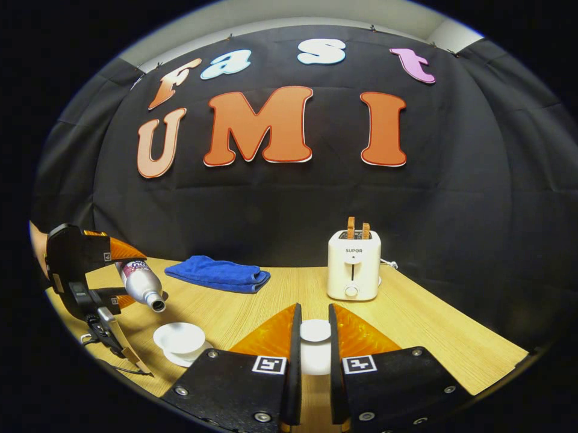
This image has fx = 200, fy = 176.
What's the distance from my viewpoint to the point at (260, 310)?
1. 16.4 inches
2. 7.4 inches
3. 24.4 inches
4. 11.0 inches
1.
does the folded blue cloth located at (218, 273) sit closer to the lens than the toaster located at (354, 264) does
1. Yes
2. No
2.
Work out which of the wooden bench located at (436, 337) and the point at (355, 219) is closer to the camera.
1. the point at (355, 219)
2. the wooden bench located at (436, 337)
2.
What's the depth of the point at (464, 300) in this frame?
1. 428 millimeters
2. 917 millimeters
1.
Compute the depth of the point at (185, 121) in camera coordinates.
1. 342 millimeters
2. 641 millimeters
2.
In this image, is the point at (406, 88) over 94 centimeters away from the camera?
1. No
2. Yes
1.
